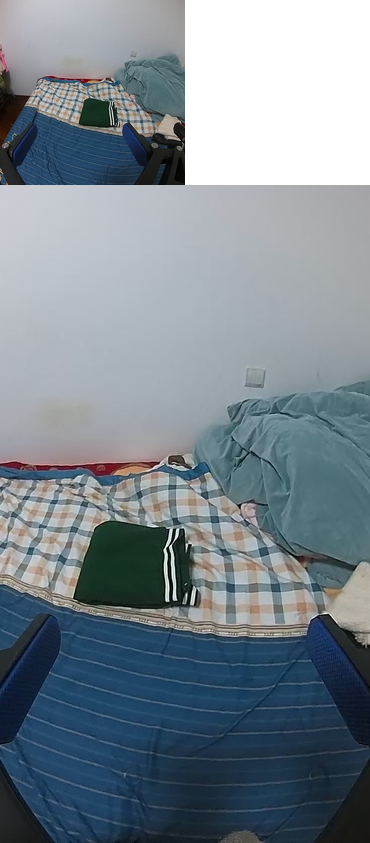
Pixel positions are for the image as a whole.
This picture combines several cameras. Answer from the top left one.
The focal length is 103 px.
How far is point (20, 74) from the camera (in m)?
1.556
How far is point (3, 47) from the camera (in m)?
1.246
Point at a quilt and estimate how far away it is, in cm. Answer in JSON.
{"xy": [72, 155], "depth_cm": 64.5}
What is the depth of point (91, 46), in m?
1.149
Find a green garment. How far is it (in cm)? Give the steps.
Pixel: (98, 114)
Edge pixels: (81, 111), (117, 115)
Span in the image = sqrt((117 - 81)^2 + (115 - 111)^2) = 36 px
Actual span ≈ 33.2 cm
Distance = focal length * actual span / span in the image = 103 * 33.2 / 36 = 95.0 cm
